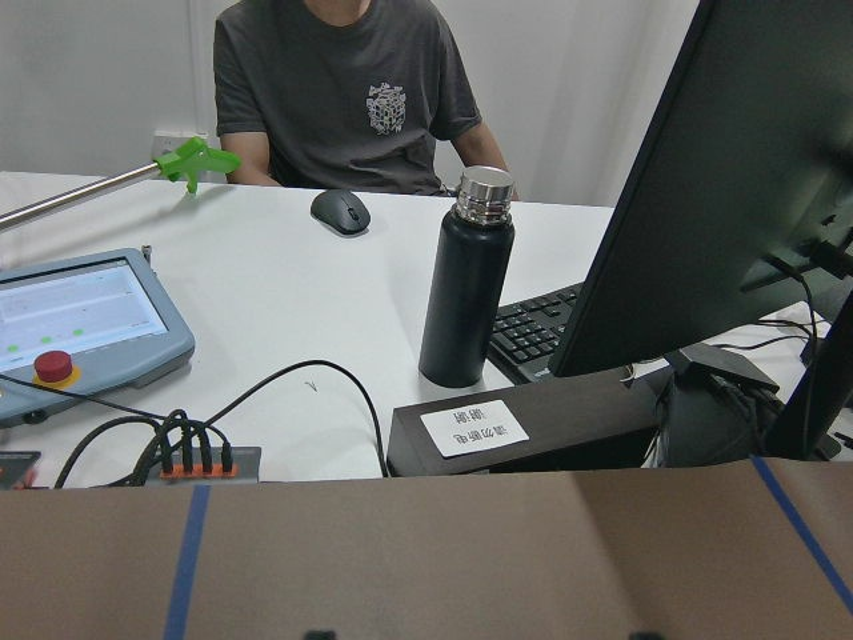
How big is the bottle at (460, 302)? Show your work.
Physical size ≈ 22.7 cm
Edge pixels: (442, 384), (492, 168)
Size in pixels = sqrt((492 - 442)^2 + (384 - 168)^2) = 222 px
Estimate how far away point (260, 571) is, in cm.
34.5
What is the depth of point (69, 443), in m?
0.53
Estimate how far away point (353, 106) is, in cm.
118.4
